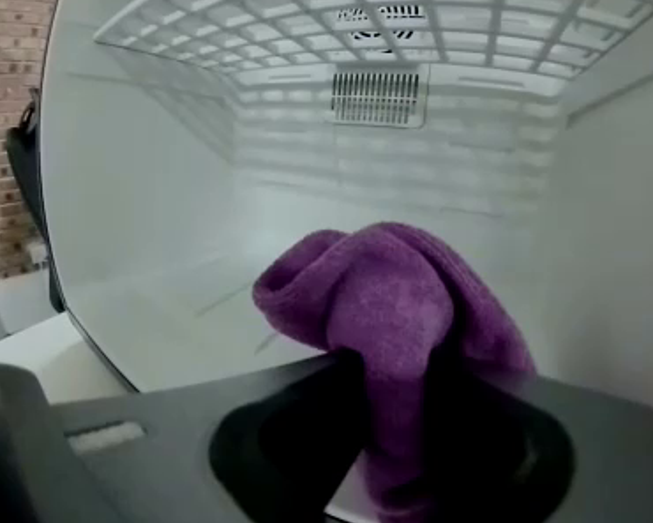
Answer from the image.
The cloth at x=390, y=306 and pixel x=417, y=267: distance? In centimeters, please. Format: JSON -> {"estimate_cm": 1.6}
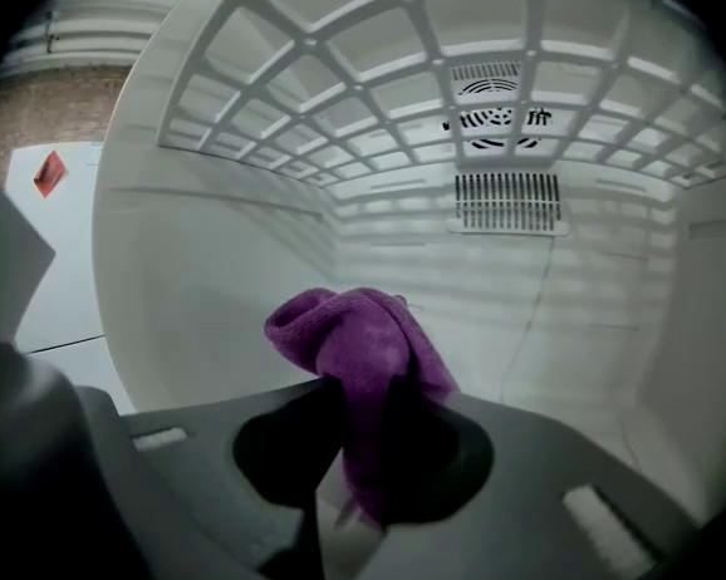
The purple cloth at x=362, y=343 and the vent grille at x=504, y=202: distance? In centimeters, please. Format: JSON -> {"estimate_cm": 15.5}
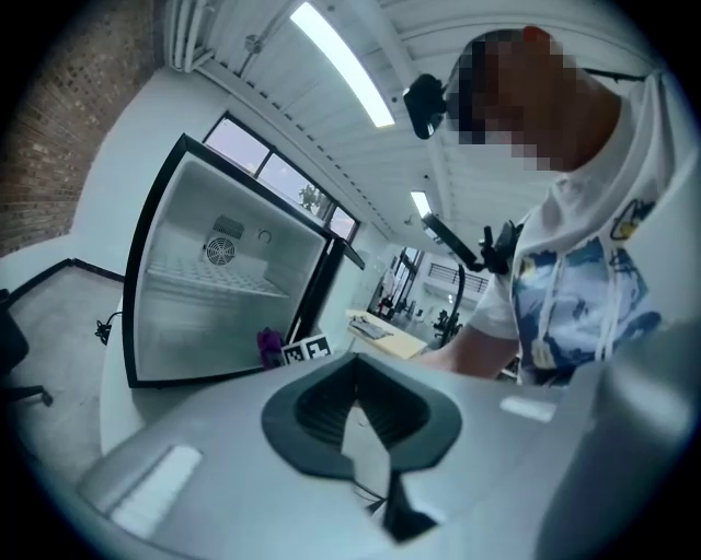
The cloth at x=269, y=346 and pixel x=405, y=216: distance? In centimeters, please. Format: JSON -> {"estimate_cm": 338.1}
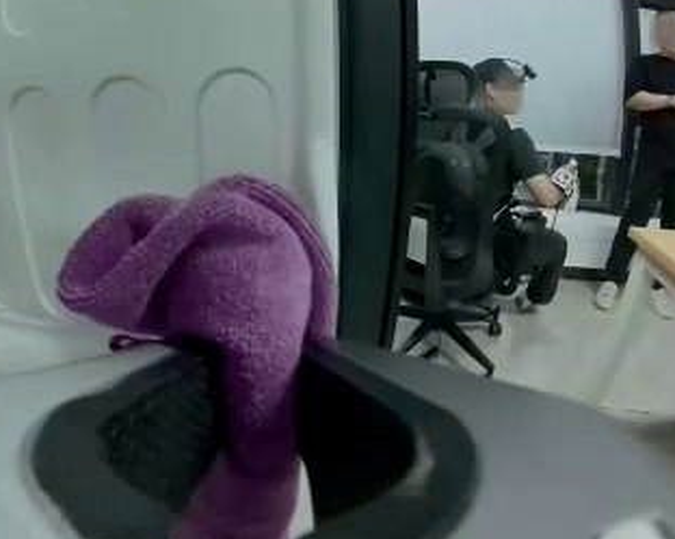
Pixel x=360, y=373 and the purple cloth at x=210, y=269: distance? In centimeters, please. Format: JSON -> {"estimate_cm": 4.8}
